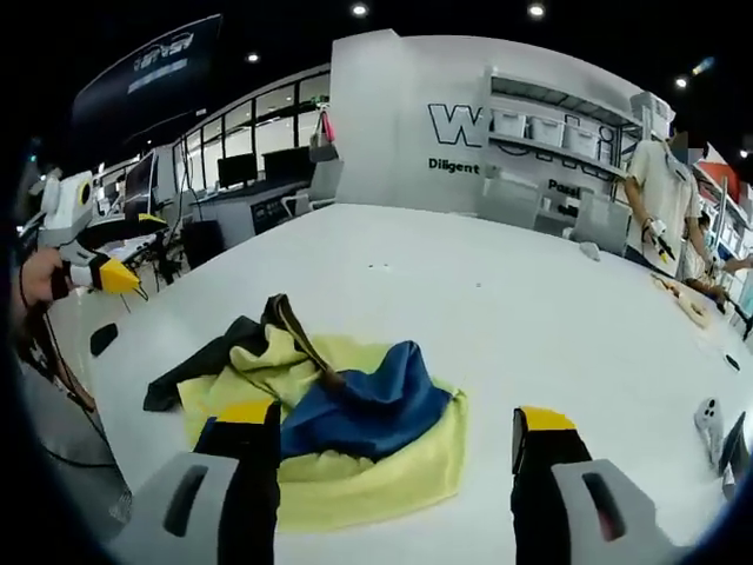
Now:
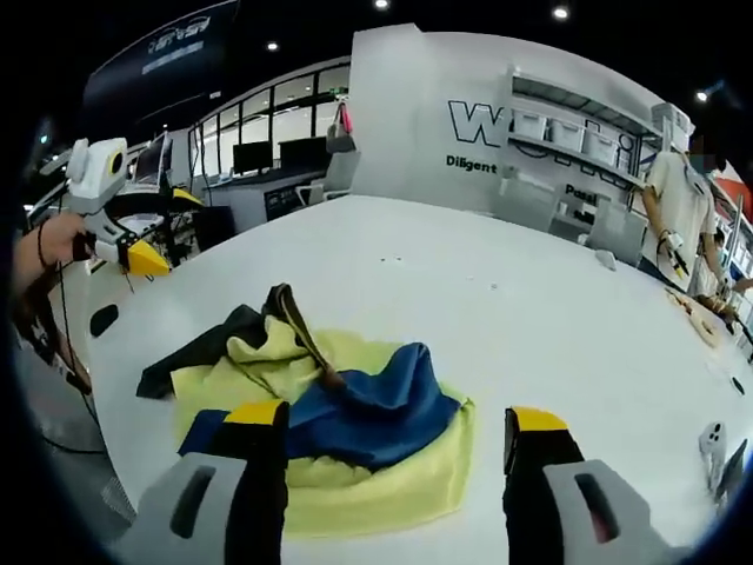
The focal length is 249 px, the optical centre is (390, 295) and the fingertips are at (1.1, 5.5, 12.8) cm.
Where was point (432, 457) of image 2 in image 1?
[428, 445]
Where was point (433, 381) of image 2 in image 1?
[425, 376]
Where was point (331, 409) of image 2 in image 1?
[332, 406]
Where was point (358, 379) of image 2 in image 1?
[356, 377]
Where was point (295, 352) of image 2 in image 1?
[295, 357]
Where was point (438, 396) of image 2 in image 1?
[430, 388]
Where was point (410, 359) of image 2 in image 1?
[402, 356]
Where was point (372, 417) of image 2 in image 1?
[371, 411]
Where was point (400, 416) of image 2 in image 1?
[396, 409]
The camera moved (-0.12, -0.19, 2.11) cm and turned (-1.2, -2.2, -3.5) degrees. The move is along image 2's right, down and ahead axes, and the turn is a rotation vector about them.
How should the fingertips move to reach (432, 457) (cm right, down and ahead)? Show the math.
In image 1: (428, 445)
Lens distortion: too large to triangulate
Depth ~ 16.9 cm
Right of the camera ~ 3.4 cm
Down from the camera ~ 13.1 cm
Offset = (right, down, depth) - fingertips = (3.4, 13.1, 16.9) - (1.1, 5.5, 12.8) = (2.3, 7.6, 4.1) cm
Between the fingers? no
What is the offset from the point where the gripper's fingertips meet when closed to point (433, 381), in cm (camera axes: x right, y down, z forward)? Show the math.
In image 1: (425, 376)
Lens distortion: small
With the camera's turn undone = (425, 376) rotated by (1.2, 2.2, 3.5) degrees = (430, 373)
Shift in y = 373 - 381 = -8 px, too small to triangulate
Depth ~ 23.8 cm
Right of the camera ~ 4.3 cm
Down from the camera ~ 8.7 cm
Offset = (right, down, depth) - fingertips = (4.3, 8.7, 23.8) - (1.1, 5.5, 12.8) = (3.2, 3.2, 11.0) cm
Between the fingers? no
